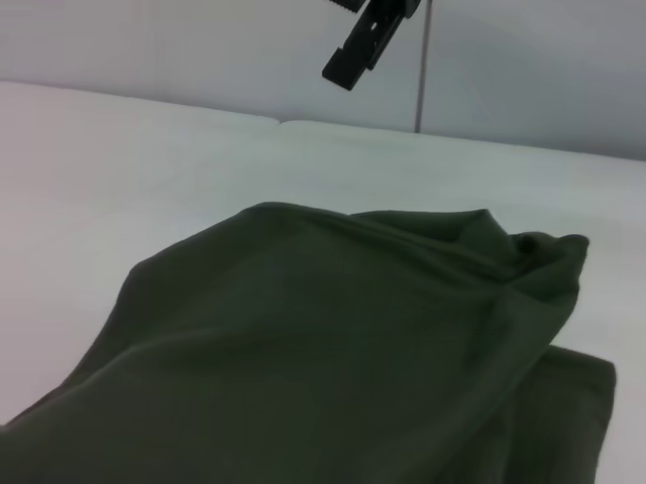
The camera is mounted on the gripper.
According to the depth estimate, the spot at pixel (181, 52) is 82.5 centimeters from the camera.
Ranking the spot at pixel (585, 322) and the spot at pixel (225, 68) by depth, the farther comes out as the spot at pixel (225, 68).
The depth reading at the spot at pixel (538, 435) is 27.0 centimeters.
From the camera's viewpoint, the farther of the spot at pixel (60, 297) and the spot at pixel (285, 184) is the spot at pixel (285, 184).
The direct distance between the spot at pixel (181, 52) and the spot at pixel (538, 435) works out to 70.7 centimeters.
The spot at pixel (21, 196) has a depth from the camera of 53.7 centimeters.
